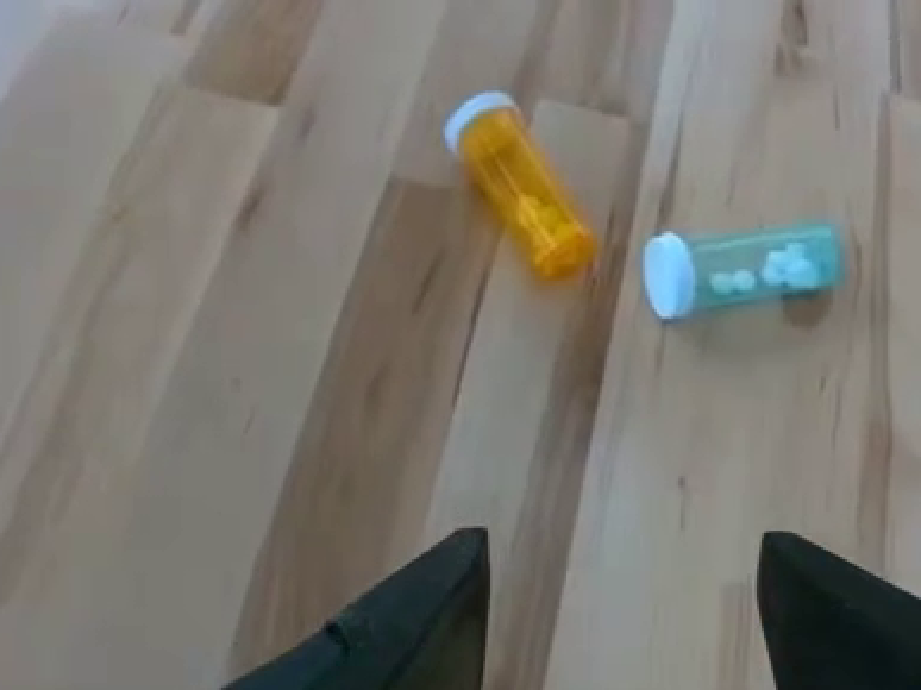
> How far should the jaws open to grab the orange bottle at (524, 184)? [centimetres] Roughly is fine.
Probably around 3 centimetres.
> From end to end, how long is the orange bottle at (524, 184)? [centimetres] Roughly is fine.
I make the orange bottle at (524, 184) about 7 centimetres.
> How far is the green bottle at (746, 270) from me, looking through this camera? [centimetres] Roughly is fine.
About 26 centimetres.
